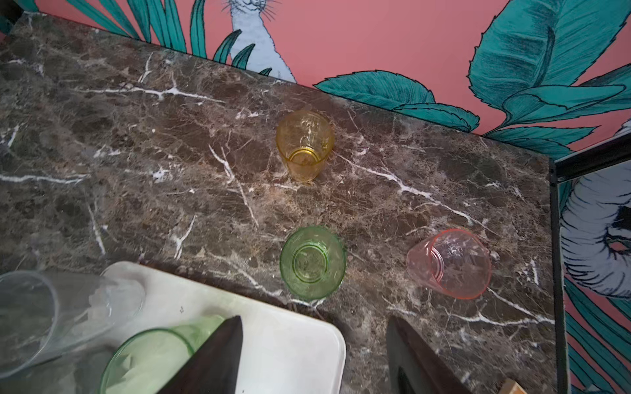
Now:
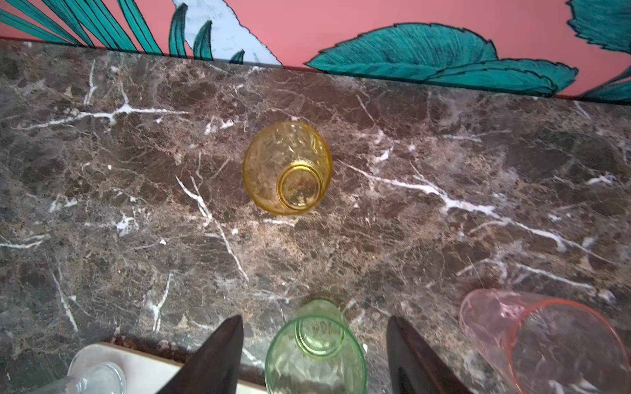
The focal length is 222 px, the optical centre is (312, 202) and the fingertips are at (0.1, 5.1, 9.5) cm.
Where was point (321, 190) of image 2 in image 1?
[318, 168]
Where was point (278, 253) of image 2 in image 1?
[283, 209]
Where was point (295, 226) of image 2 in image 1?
[297, 190]
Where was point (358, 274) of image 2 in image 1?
[339, 228]
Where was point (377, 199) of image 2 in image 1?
[356, 180]
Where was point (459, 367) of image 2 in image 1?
[404, 296]
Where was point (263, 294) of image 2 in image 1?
[268, 236]
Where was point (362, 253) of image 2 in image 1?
[344, 214]
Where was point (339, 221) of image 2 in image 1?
[329, 191]
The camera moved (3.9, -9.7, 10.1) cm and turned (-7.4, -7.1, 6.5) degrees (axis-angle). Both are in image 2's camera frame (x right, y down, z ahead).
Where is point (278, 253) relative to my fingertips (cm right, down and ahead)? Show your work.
Same point in image 1: (283, 209)
Lens distortion: small
Corrected for the turn = (283, 209) rotated by (7.4, 7.1, -6.5) degrees = (310, 182)
Parallax in y = 182 - 253 = -71 px
Pixels from centre = 182 - 202 = -20 px
Depth = (focal length × move down - pixels from centre × move ahead) / parallax = (222 × (-9.7) - (-20) × 10.1) / (-71) = (-2153.4 - (-202)) / (-71) = -1951.4 / (-71) = 27.5 cm
Right of the camera ≈ -4.1 cm
Down from the camera ≈ 5.9 cm
From the fingertips = (right, down, depth) - fingertips = (-4.1, 5.9, 27.5) - (0.1, 5.1, 9.5) = (-4.2, 0.8, 18.0) cm
Is that point where the fingertips would close? no
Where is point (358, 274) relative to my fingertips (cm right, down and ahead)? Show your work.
Same point in image 1: (339, 228)
Lens distortion: small
Corrected for the turn = (339, 228) rotated by (7.4, 7.1, -6.5) degrees = (368, 195)
Parallax in y = 195 - 274 = -79 px
Pixels from centre = 195 - 202 = -7 px
Depth = (focal length × move down - pixels from centre × move ahead) / parallax = (222 × (-9.7) - (-7) × 10.1) / (-79) = (-2153.4 - (-70.7)) / (-79) = -2082.7 / (-79) = 26.4 cm
Right of the camera ≈ 5.4 cm
Down from the camera ≈ 7.9 cm
From the fingertips = (right, down, depth) - fingertips = (5.4, 7.9, 26.4) - (0.1, 5.1, 9.5) = (5.3, 2.8, 16.9) cm
Is that point where the fingertips would close? no
